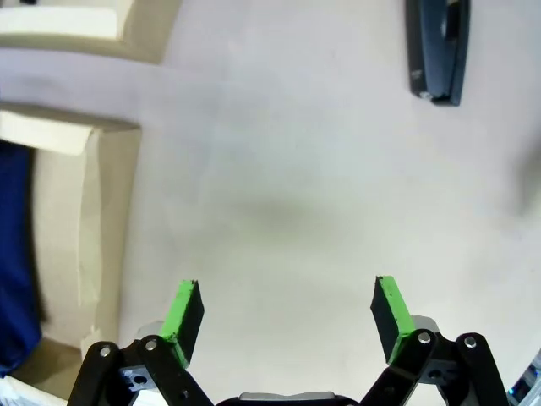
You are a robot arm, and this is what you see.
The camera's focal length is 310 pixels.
### The point at pixel (17, 253) is how far from the camera, in m? Answer in JSON.
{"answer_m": 0.189}

### Find the distance between the box wall at pixel (93, 170) and the camera. In m, please. Answer in JSON.
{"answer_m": 0.141}

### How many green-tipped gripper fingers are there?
There are two green-tipped gripper fingers.

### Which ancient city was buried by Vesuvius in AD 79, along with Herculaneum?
Pompeii

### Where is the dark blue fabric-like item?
It is inside the open cardboard box on the left.

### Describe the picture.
A black gripper with green-tipped fingers is open over a pale surface, with cardboard boxes on the left and a dark, stapler-like object at the upper right.

